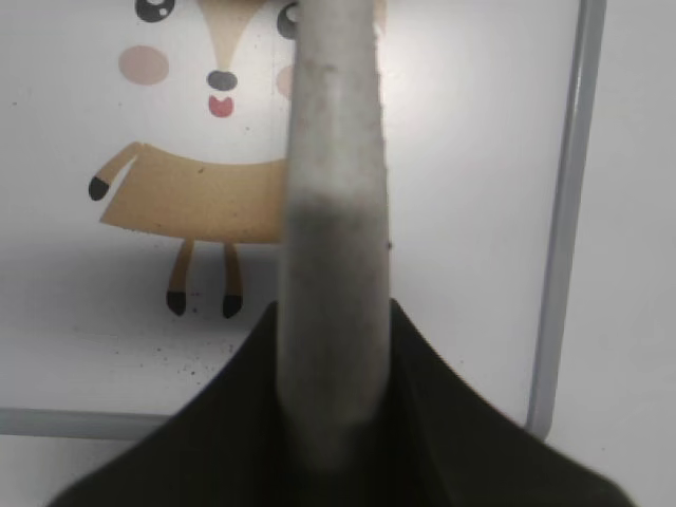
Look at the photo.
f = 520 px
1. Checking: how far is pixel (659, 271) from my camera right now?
~16.6 cm
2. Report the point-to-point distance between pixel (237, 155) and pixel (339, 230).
~8.5 cm
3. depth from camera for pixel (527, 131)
~15.5 cm
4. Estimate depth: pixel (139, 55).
~14.5 cm
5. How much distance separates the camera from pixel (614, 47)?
~15.6 cm
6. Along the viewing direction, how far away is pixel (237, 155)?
~15.0 cm
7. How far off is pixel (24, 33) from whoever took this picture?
~14.3 cm
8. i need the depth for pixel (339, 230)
~7.4 cm
